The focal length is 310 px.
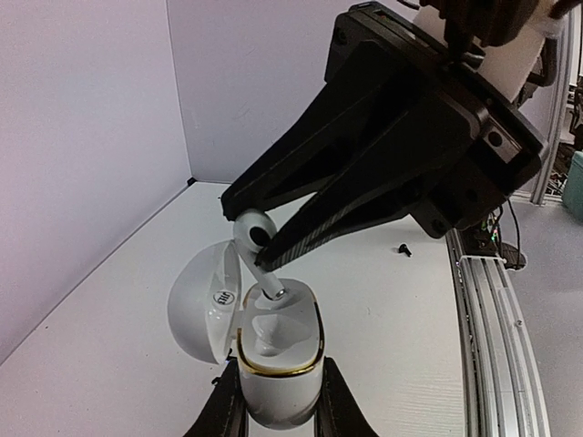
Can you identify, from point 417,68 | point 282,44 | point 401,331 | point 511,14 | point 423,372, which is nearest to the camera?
point 511,14

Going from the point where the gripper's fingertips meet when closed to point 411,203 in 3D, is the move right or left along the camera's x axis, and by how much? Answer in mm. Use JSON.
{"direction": "right", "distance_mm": 54}

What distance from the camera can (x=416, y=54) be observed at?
0.097 metres

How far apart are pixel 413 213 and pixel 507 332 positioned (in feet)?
1.323

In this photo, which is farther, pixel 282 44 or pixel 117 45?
pixel 282 44

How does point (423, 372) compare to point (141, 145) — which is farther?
point (141, 145)

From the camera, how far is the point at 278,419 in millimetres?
68

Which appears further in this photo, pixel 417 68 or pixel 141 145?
pixel 141 145

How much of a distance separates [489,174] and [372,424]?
1.093 feet

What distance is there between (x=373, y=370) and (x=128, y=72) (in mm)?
782

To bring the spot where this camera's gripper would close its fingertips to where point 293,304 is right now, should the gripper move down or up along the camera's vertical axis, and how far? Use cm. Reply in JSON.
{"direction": "up", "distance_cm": 2.6}

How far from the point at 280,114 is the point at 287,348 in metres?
0.779

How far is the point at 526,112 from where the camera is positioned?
592mm

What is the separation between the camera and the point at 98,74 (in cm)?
54.6

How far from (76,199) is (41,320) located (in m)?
0.262

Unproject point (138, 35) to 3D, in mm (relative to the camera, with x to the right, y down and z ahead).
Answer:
(-358, -442, 627)

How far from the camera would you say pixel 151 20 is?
654 millimetres

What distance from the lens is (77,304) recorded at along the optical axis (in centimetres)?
49.1

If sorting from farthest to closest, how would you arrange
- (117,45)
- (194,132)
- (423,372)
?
(194,132) → (117,45) → (423,372)

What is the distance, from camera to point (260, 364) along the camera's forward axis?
6.7cm

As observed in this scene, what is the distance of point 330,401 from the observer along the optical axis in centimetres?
6.7

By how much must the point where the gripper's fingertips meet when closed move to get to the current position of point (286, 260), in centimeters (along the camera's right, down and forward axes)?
(0.1, -3.8, 0.5)

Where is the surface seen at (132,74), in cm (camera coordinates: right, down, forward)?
(-36.6, -33.9, 64.4)

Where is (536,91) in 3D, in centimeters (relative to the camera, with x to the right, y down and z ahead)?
(63.7, -30.5, 55.4)

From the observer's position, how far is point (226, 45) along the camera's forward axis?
0.726 metres

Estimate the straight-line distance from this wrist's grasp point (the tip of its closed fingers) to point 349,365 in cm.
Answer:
33.7

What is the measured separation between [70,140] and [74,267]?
265mm
